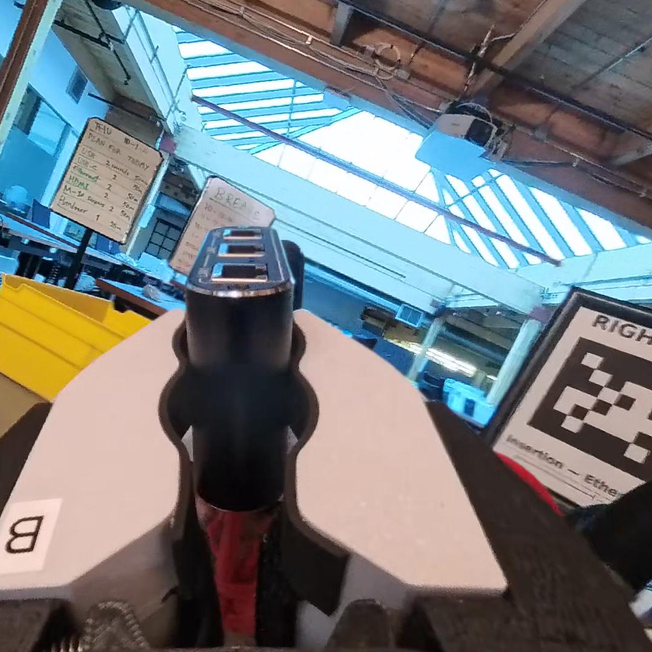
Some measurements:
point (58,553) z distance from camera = 0.06 metres
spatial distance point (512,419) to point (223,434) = 0.72 metres
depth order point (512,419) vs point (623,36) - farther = point (623,36)
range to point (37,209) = 4.60 metres
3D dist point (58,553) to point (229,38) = 4.86 metres
